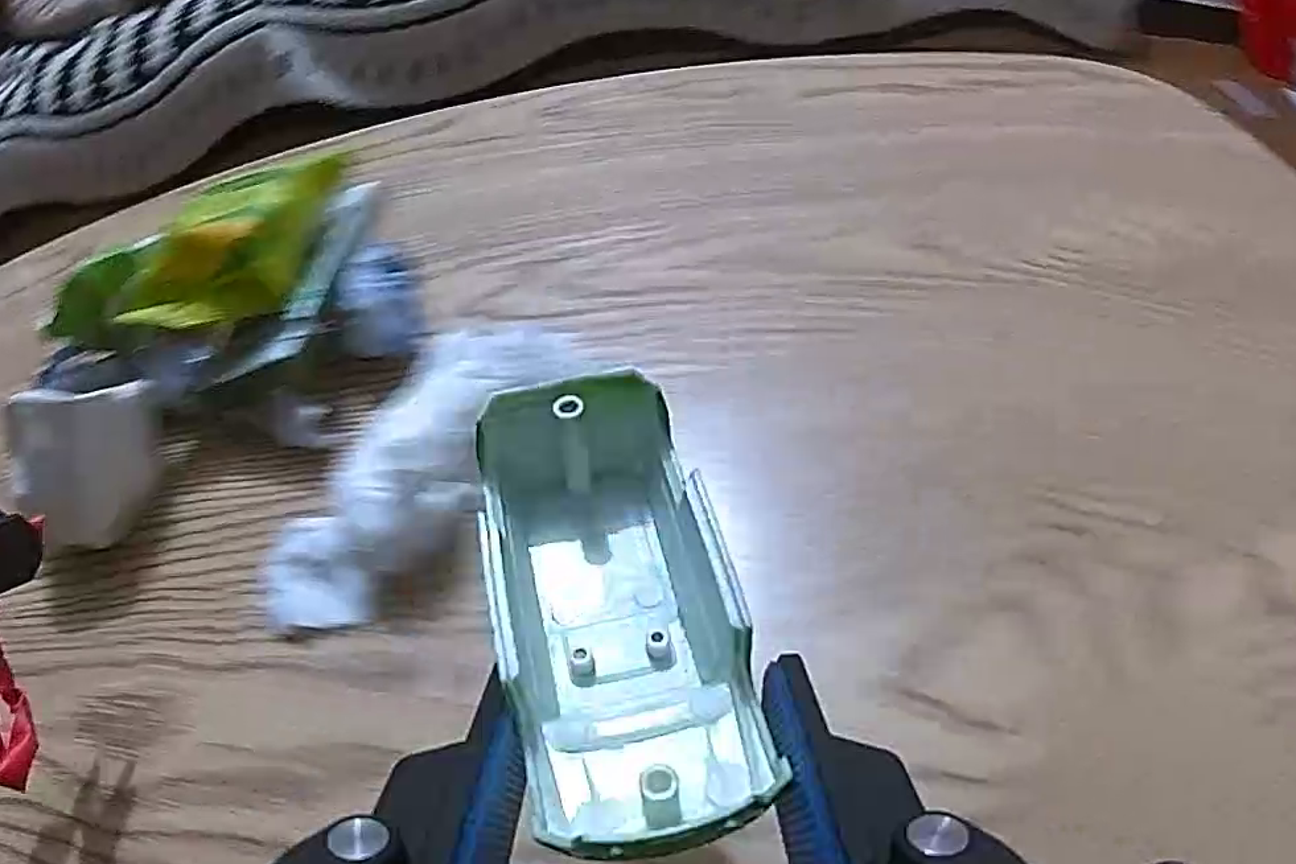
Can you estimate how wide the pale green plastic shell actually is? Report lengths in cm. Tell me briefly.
3.6 cm wide.
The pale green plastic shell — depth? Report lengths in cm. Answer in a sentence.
I'd estimate 11.7 cm.
